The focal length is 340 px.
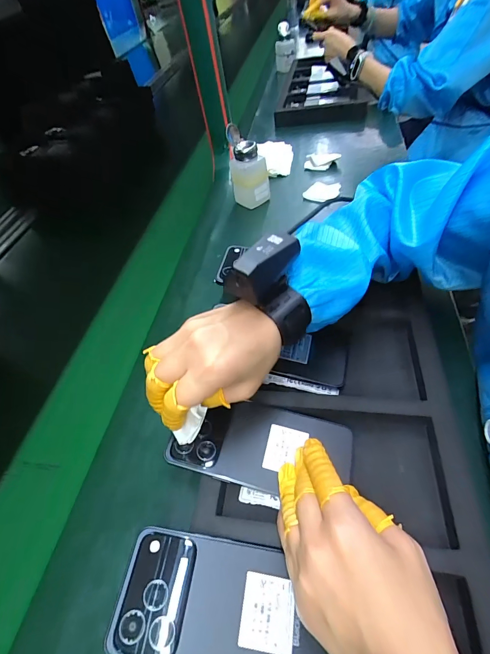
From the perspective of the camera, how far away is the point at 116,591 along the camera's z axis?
10.73 inches

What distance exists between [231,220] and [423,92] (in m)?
0.509

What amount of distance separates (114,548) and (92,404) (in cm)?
21.0

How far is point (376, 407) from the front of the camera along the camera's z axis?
0.311 meters

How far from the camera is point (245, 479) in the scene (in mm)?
286

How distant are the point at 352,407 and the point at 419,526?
102 mm

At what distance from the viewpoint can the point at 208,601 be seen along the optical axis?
0.234 metres

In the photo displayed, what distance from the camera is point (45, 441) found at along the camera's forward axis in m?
0.390

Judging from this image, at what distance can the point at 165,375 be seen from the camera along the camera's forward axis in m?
0.252

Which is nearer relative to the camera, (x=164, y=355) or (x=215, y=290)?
(x=164, y=355)

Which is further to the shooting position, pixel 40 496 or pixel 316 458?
pixel 40 496

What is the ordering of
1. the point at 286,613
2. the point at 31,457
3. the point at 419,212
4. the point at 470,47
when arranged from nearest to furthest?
the point at 286,613, the point at 419,212, the point at 31,457, the point at 470,47

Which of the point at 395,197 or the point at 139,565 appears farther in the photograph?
the point at 395,197

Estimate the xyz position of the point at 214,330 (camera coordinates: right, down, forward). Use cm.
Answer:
(-2.2, 0.2, 25.1)

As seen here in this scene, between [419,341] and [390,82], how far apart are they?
25.63 inches

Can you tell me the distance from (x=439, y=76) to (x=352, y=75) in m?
0.221

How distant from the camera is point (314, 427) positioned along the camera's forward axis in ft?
1.041

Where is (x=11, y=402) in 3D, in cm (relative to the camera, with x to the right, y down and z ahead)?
(-35.4, 11.4, 51.3)

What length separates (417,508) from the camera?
265 millimetres

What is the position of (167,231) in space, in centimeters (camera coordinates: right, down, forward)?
(-17.0, -21.0, 74.2)

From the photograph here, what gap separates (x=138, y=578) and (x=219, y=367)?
0.159m

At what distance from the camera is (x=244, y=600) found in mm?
236

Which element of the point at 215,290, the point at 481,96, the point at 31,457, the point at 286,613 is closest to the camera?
the point at 286,613
